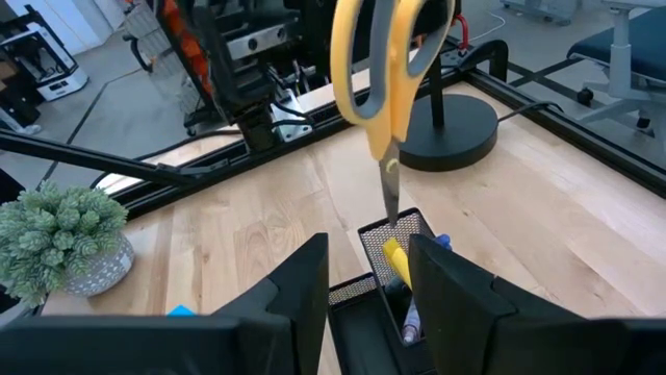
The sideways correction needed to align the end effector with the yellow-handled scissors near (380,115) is 0.014m to the right.
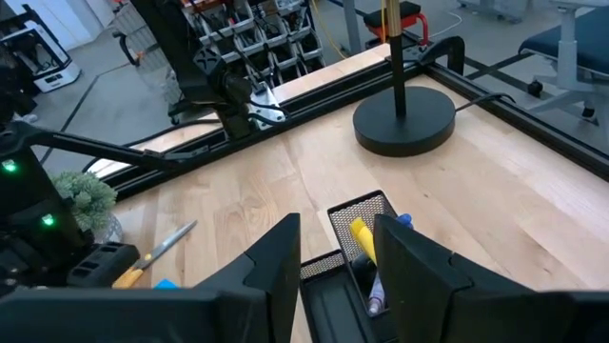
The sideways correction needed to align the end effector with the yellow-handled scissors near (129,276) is 0.184m to the left.
